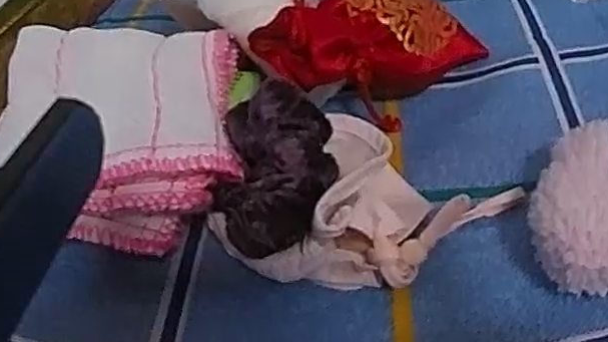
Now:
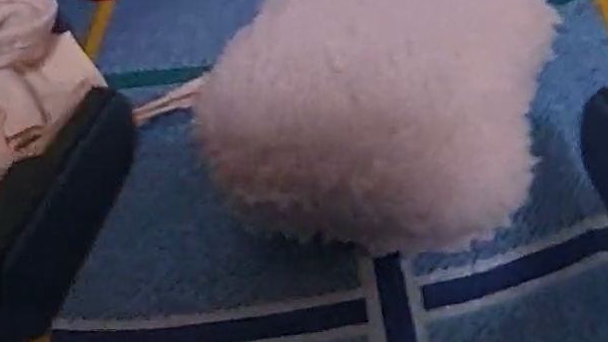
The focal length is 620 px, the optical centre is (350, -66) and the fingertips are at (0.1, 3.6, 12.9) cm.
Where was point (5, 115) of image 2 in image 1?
[380, 221]
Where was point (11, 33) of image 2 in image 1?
[374, 161]
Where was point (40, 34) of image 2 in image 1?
[383, 161]
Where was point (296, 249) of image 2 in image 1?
[593, 301]
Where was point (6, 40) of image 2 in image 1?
[371, 166]
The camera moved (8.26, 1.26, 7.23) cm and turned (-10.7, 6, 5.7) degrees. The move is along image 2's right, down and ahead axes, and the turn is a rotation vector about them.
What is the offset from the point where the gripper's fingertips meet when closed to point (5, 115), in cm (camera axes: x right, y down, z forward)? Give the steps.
In image 1: (380, 221)
Lens distortion: too large to triangulate
Estimated depth ≈ 12.8 cm
Right of the camera ≈ -8.3 cm
Down from the camera ≈ 4.4 cm
From the fingertips = (right, down, depth) − fingertips = (-8.3, 4.4, 12.8) − (0.1, 3.6, 12.9) = (-8.4, 0.8, -0.1) cm
Would the fingertips close on that exact spot? no
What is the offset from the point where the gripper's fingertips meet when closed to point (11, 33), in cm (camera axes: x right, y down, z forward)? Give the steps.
In image 1: (374, 161)
Lens distortion: too large to triangulate
Estimated depth ≈ 14.7 cm
Right of the camera ≈ -9.1 cm
Down from the camera ≈ 2.7 cm
From the fingertips = (right, down, depth) − fingertips = (-9.1, 2.7, 14.7) − (0.1, 3.6, 12.9) = (-9.2, -0.9, 1.8) cm
Would the fingertips close on that exact spot? no
